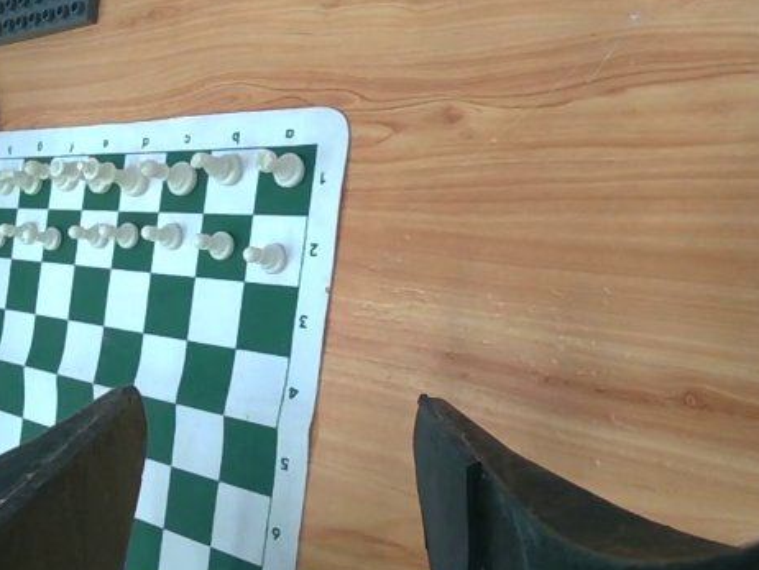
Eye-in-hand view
### Work out how far the gripper fingertips are from the board near x=87, y=321. (in mm) Tell me briefly.
Distance from the fingertips to the board near x=87, y=321: 340mm.

